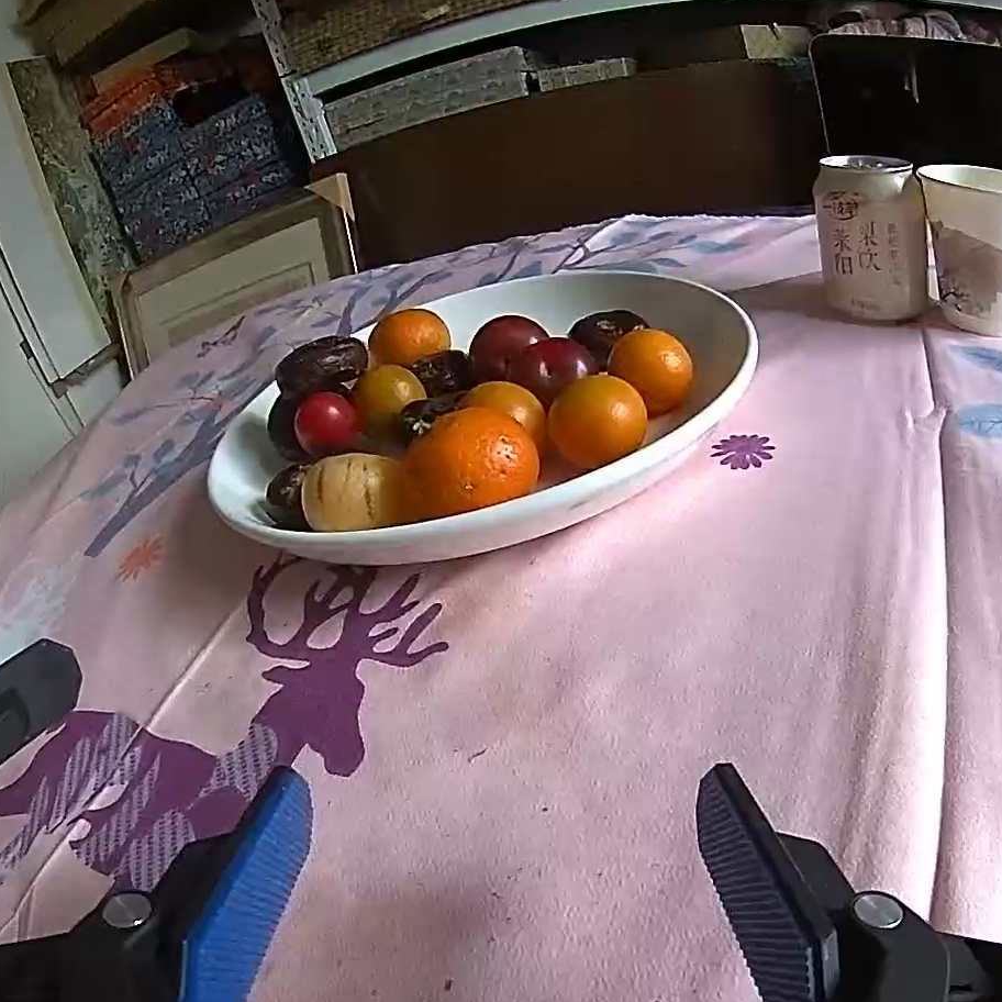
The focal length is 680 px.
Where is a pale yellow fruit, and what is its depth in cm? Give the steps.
Pixel: (352, 490)
Edges: (350, 454), (359, 530)
Size in the image = √((359 - 350)² + (530 - 454)²) = 77 px
True size ≈ 2.6 cm
Depth = focal length × true size / size in the image = 680 × 2.6 / 77 = 23.0 cm
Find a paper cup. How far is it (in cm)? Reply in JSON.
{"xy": [981, 212], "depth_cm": 22.4}
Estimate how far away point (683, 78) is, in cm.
83.2
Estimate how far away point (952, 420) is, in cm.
22.8
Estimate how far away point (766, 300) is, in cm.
35.6
